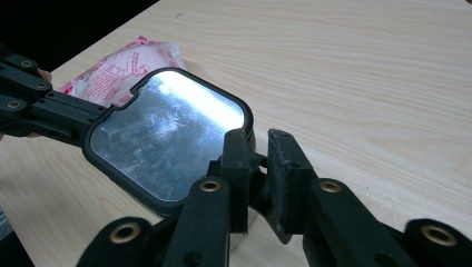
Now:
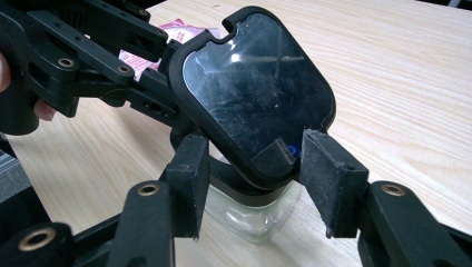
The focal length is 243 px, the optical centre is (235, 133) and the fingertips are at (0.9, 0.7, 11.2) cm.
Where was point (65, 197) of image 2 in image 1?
[43, 234]
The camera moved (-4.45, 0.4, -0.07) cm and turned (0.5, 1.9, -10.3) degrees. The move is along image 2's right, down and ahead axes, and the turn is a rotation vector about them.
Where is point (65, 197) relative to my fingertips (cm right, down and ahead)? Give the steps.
Same point in image 1: (43, 234)
Lens distortion: small
Corrected for the turn = (43, 234) rotated by (-0.5, -1.9, 10.3) degrees = (13, 202)
Parallax in x = 13 − 65 = -52 px
Pixels from centre = 13 − 235 = -222 px
Depth = (focal length × move right − pixels from centre × move ahead) / parallax = (243 × (-4.45) − (-222) × (-0.07)) / (-52) = (-1081.35 − 15.54) / (-52) = -1096.89 / (-52) = 21.1 cm
Right of the camera ≈ -15.0 cm
Down from the camera ≈ 5.7 cm
Offset = (right, down, depth) − fingertips = (-15.0, 5.7, 21.1) − (0.9, 0.7, 11.2) = (-15.9, 5.0, 9.9) cm
Between the fingers? no
